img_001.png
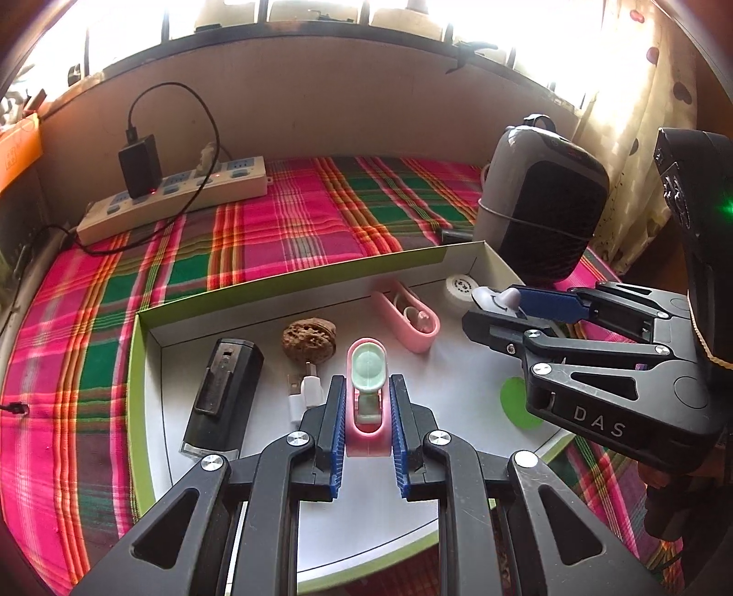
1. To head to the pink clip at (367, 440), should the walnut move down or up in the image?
down
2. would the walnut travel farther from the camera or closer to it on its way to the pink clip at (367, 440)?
closer
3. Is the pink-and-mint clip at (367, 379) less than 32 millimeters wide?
yep
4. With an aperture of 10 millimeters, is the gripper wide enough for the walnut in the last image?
nope
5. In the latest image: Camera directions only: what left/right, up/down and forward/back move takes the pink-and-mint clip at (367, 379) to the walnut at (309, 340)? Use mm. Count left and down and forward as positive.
[29, -12, 30]
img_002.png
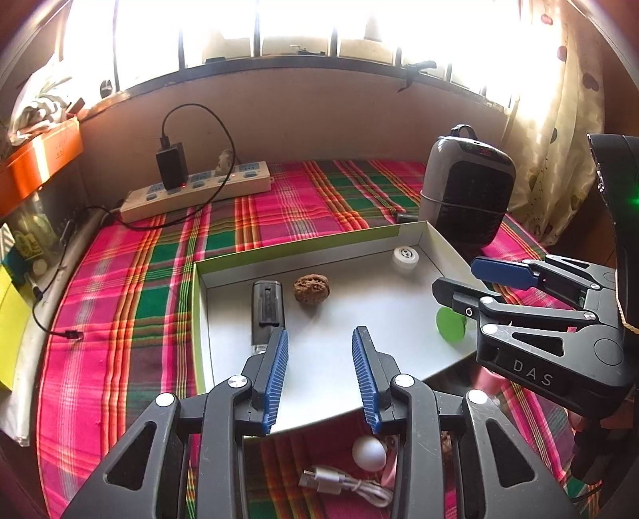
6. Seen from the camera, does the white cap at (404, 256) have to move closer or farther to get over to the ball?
closer
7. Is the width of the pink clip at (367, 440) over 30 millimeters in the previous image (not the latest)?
nope
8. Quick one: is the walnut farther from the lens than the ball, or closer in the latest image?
farther
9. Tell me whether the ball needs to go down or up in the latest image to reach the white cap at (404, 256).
up
